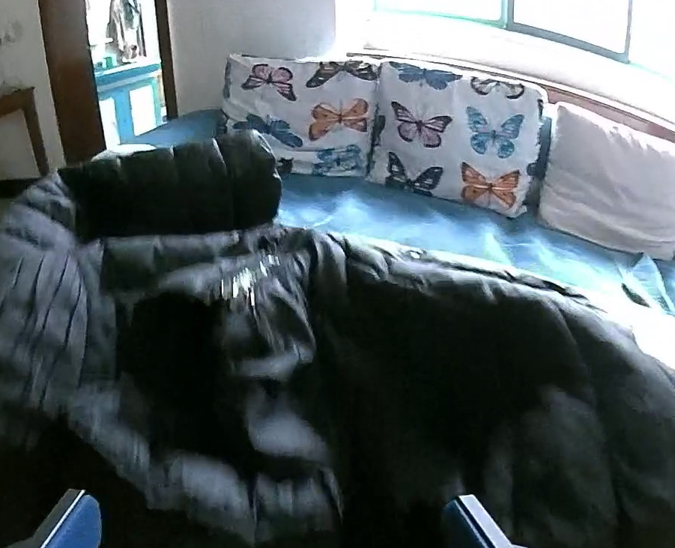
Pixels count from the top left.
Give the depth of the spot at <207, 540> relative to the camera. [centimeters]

Roughly 16 cm.

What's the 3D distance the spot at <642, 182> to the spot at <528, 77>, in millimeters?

Roughly 582 mm.

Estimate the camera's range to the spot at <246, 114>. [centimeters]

Roughly 182 cm.

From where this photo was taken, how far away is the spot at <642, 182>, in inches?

Roughly 59 in.

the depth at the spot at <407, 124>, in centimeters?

Roughly 167 cm.

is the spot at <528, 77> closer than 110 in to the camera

Yes.

